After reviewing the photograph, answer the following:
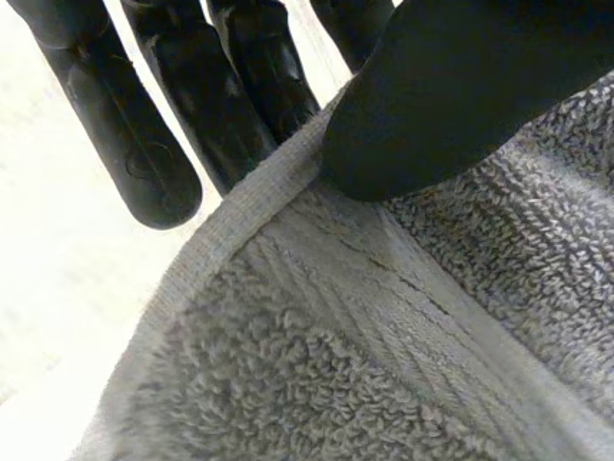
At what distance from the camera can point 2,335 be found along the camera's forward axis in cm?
60.6

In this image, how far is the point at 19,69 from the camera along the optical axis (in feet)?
1.778

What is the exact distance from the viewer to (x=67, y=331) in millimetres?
628

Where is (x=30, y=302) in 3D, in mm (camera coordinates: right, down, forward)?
(-296, 77, 607)

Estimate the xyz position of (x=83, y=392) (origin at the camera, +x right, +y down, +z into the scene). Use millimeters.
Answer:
(-222, 162, 565)

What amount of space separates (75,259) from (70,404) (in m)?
0.150

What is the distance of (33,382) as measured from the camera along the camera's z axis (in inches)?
24.81

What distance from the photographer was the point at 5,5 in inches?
20.55

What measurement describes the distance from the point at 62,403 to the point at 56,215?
0.191m

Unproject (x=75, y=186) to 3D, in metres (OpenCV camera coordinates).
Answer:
(-0.242, -0.046, 0.590)

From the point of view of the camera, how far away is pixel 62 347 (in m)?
0.631

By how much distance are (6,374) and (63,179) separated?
0.226 metres

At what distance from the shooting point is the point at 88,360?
2.029ft

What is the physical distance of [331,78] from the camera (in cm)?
65.4

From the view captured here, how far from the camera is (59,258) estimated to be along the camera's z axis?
60.5cm
